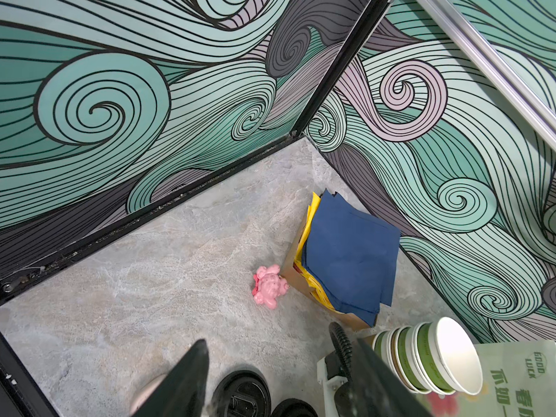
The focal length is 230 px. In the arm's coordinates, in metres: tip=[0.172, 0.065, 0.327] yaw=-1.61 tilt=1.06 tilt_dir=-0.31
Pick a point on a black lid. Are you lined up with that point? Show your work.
Black lid: pixel (240, 398)
Going straight down, the gripper lands at: (183, 360)
Error right in the image ≈ 0.082 m
Error up in the image ≈ -0.045 m
Image right, in the arm's axes = (cos(yaw), sin(yaw)) = (cos(-1.61), sin(-1.61)) = (-0.039, -0.999)
Image up, in the arm's axes = (-sin(yaw), cos(yaw)) = (0.999, -0.039)
Move = error right * image right + error up * image up = 0.082 * (-0.039, -0.999) + (-0.045) * (0.999, -0.039) = (-0.048, -0.080) m
New position = tip + move = (0.172, 0.065) + (-0.048, -0.080) = (0.124, -0.015) m
Distance to move = sqrt((-0.048)^2 + (-0.080)^2) = 0.093 m
Lined up (within 0.02 m)? 0.093 >= 0.02, so no
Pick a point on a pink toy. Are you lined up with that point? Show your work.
Pink toy: pixel (272, 285)
Going straight down, the gripper lands at: (183, 360)
Error right in the image ≈ 0.125 m
Error up in the image ≈ 0.107 m
Image right, in the arm's axes = (cos(yaw), sin(yaw)) = (cos(-1.61), sin(-1.61)) = (-0.039, -0.999)
Image up, in the arm's axes = (-sin(yaw), cos(yaw)) = (0.999, -0.039)
Move = error right * image right + error up * image up = 0.125 * (-0.039, -0.999) + 0.107 * (0.999, -0.039) = (0.102, -0.129) m
New position = tip + move = (0.172, 0.065) + (0.102, -0.129) = (0.274, -0.064) m
Distance to move = sqrt(0.102^2 + (-0.129)^2) = 0.164 m
Lined up (within 0.02 m)? 0.164 >= 0.02, so no
